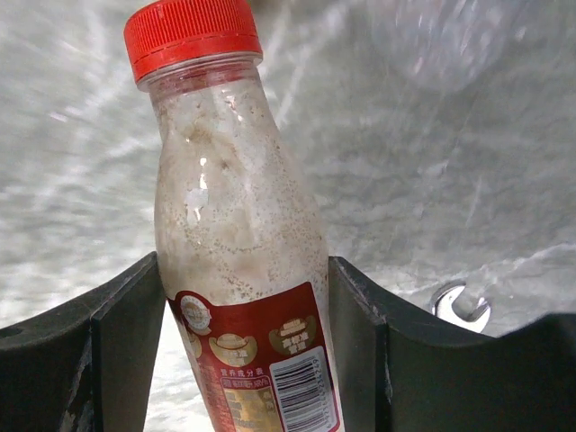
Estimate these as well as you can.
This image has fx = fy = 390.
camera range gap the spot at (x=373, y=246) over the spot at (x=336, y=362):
11 cm
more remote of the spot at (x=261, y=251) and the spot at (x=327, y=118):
the spot at (x=327, y=118)
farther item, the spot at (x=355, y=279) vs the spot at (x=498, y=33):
the spot at (x=498, y=33)
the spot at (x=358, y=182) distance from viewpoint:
23 cm
